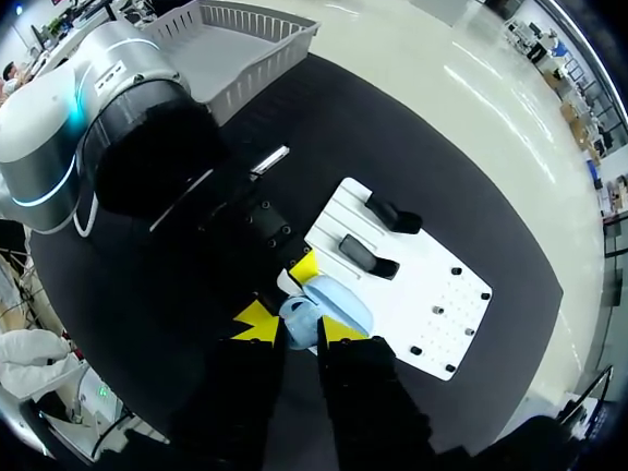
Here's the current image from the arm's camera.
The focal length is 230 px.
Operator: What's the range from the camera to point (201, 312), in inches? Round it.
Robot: 9in
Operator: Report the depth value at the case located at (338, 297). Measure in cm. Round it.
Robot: 13cm
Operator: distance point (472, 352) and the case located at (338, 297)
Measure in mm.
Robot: 309mm
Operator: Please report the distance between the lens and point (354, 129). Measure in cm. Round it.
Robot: 30cm
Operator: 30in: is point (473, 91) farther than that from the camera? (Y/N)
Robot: N
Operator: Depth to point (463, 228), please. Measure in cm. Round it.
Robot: 29cm
